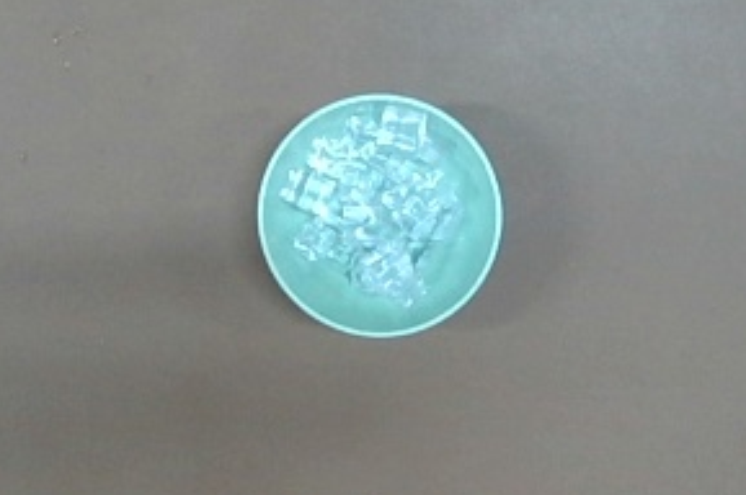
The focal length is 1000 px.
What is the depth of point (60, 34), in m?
0.601
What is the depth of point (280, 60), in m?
0.593
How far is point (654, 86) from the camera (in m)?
0.578
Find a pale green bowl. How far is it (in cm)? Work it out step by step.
Position in the image: (455, 266)
Edge pixels: (259, 215), (502, 215)
Size in the image = 502 - 259 = 243 px
True size ≈ 13.5 cm
Depth = focal length × true size / size in the image = 1000 × 13.5 / 243 = 55.6 cm
